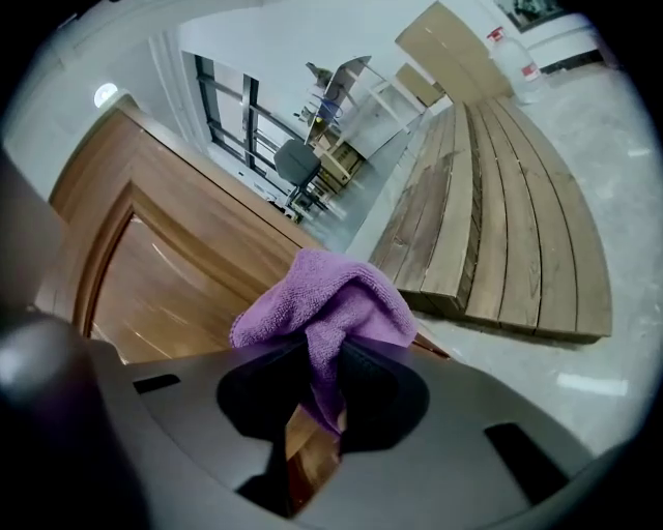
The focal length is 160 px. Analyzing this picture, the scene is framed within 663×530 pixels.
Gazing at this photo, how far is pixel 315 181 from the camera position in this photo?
211.4 cm

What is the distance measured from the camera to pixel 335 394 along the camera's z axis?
89 millimetres

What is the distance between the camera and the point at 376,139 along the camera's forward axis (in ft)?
5.37

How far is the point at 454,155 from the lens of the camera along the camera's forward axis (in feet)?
1.64

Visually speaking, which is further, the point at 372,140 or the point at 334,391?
the point at 372,140

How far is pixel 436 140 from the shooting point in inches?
28.10

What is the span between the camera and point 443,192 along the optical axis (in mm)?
452

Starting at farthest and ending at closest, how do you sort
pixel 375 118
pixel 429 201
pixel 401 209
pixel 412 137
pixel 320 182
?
pixel 320 182, pixel 375 118, pixel 412 137, pixel 401 209, pixel 429 201

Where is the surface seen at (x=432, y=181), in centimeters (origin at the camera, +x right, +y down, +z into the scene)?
(43.9, -32.8, 54.3)

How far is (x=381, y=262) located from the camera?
0.53 meters

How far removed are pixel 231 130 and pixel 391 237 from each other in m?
5.51

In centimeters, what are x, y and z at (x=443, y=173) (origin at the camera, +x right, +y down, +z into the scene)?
(47.5, -35.5, 50.5)

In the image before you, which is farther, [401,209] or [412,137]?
[412,137]

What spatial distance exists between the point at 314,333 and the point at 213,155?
6.89 meters

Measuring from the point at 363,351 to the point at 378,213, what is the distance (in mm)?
656

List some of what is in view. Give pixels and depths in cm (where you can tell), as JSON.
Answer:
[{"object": "brown door panel", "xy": [176, 280]}, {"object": "cloth", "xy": [326, 299], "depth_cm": 9.5}]

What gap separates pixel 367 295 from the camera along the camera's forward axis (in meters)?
0.10

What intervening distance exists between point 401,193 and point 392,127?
1.43 meters
